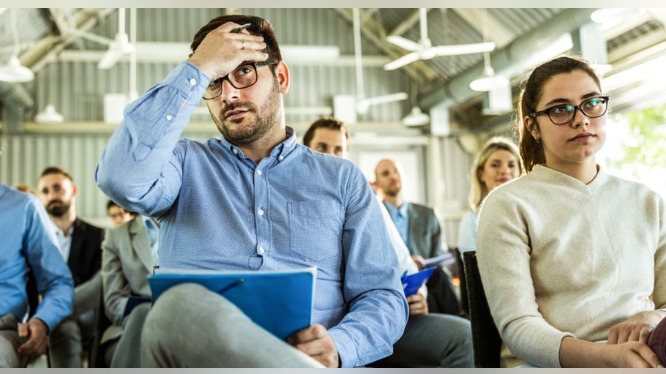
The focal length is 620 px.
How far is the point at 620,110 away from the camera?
9.03 metres

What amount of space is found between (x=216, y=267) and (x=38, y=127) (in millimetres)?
11260

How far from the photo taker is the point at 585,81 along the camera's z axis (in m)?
1.54

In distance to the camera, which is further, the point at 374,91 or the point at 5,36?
the point at 374,91

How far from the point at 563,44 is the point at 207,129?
6601mm

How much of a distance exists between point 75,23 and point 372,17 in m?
5.75

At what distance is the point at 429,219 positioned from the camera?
3.76m

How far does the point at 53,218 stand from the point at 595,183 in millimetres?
3686

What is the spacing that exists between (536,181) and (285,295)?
835mm

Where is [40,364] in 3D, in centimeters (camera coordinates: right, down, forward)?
(-104, 63, 220)

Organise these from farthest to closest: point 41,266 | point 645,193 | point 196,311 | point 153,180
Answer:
point 41,266, point 645,193, point 153,180, point 196,311

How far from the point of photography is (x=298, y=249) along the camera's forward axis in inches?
57.0

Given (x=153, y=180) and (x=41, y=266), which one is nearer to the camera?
(x=153, y=180)

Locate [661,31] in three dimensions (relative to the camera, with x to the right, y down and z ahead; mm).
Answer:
(4124, -1958, 7744)

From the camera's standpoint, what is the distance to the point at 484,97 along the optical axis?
1015 centimetres

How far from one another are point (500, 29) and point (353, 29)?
3.74 meters

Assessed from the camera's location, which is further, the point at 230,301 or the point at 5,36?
the point at 5,36

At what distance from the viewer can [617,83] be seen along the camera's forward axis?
8459mm

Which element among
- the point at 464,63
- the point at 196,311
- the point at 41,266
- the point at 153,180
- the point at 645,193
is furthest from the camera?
the point at 464,63

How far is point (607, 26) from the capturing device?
305 inches

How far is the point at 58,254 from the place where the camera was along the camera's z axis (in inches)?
89.6

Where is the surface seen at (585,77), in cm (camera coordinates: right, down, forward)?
(63, -27, 155)

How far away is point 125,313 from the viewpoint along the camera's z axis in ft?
5.70
